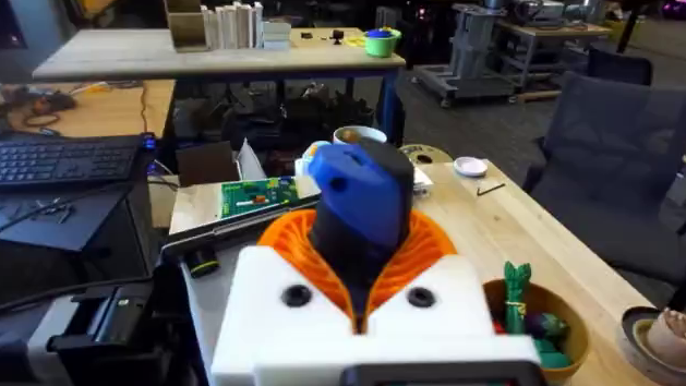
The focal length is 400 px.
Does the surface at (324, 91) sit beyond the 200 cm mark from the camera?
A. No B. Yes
B.
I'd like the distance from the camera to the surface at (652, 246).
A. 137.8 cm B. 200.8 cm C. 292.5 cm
A.
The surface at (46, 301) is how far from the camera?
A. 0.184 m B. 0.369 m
B.
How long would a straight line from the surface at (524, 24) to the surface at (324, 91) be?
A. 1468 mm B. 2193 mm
B.
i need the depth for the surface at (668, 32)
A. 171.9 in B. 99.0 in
A.
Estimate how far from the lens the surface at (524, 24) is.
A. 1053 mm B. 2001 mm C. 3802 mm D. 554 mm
C.
